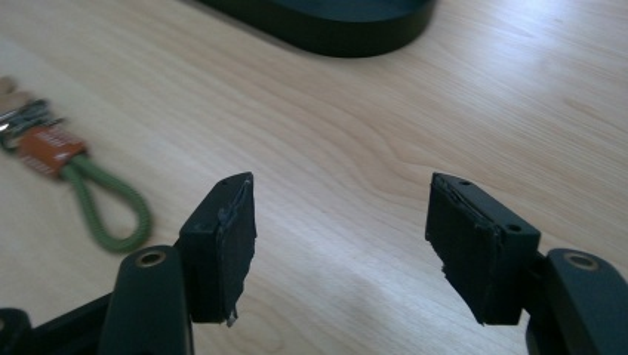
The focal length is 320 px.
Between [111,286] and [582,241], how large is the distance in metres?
0.241

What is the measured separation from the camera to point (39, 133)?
18.2 centimetres

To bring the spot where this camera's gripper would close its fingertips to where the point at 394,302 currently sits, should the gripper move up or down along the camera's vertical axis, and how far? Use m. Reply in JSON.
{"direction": "down", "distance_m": 0.053}

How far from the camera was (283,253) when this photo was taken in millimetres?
164

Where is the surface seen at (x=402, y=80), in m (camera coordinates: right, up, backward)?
(0.061, 0.066, -0.221)

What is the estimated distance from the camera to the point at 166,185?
181 millimetres

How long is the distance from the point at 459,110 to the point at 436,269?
0.355 ft

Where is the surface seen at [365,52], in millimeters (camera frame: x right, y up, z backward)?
(36, 88, -227)

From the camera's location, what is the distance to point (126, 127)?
0.199 meters

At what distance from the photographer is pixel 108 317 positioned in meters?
0.052

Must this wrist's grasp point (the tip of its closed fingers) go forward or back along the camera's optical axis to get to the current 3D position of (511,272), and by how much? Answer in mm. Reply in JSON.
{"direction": "back", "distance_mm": 43}

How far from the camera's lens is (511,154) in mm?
194

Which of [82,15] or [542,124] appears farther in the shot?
[82,15]

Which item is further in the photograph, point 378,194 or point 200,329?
point 378,194

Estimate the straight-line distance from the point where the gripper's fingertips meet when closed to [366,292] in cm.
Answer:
6.7

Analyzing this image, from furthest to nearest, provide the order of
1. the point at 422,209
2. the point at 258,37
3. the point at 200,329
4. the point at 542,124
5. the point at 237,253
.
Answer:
the point at 258,37
the point at 542,124
the point at 422,209
the point at 200,329
the point at 237,253

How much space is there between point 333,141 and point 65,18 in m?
0.233

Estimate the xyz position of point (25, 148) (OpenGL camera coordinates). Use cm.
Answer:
(-16.1, 1.6, -17.9)

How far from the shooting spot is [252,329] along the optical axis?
0.147 m

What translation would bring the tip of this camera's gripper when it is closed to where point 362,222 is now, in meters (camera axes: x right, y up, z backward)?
(0.017, -0.018, -0.060)

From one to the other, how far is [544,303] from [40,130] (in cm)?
24.1

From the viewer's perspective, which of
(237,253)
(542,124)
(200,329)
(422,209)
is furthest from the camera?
(542,124)

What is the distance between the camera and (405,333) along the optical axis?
147mm

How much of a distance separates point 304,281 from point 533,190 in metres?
0.140

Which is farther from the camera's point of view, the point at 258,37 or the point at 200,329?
the point at 258,37

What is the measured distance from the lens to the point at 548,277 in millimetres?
64
